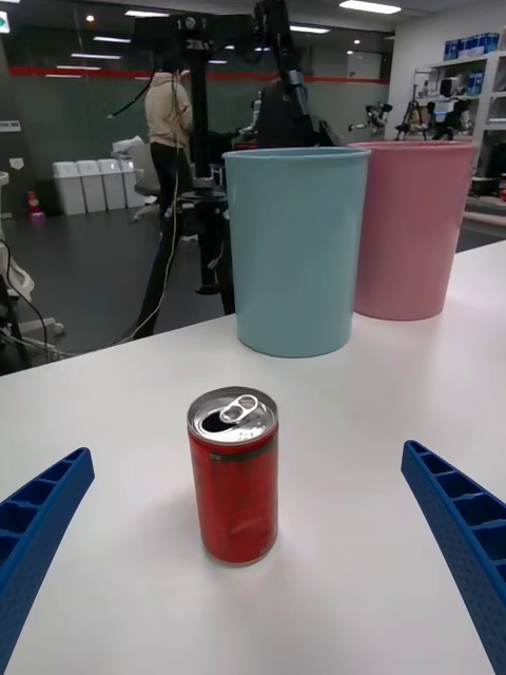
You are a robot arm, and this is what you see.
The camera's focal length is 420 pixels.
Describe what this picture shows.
A red drink can stands on a white table between two blue gripper fingers, with a light blue bin and a pink bin behind it in a lab-like room.
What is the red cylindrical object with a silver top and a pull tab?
It is an opened drink can.
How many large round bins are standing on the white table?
There are two large round bins on the table.
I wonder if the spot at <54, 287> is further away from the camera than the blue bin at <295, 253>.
Yep
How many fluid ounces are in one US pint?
16 fluid ounces
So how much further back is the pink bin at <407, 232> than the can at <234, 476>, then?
0.297 m
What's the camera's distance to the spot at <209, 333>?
0.564 m
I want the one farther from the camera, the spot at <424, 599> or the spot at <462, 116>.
The spot at <462, 116>
